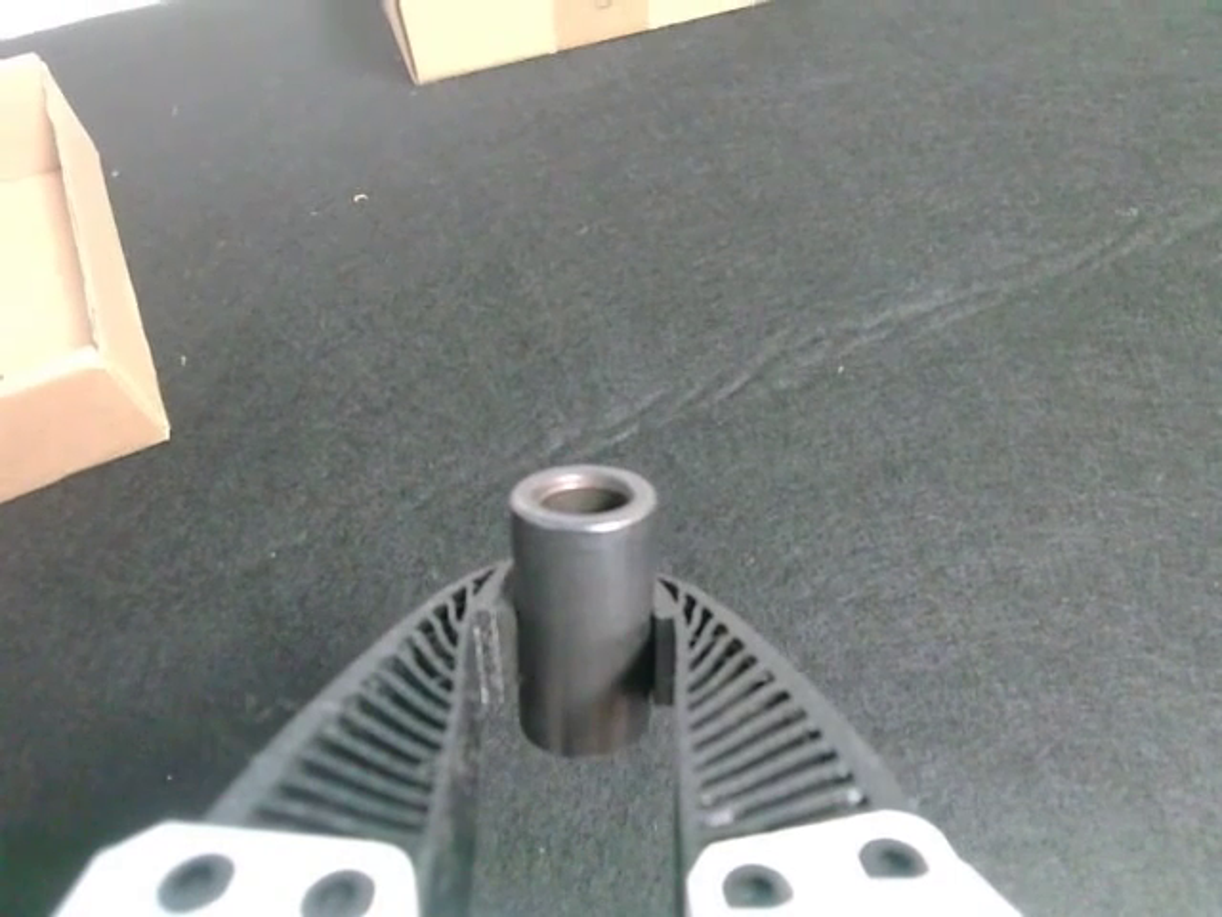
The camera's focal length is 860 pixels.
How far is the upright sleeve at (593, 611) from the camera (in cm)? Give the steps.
Real span: about 1.9 cm
Edges: (514, 611), (652, 611)
Span in pixels = 652 - 514 = 138 px
Distance from the camera = focal length * real span / span in pixels = 860 * 1.9 / 138 = 11.8 cm
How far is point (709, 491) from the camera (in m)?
0.25
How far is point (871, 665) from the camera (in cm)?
22.4
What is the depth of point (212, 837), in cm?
7.4
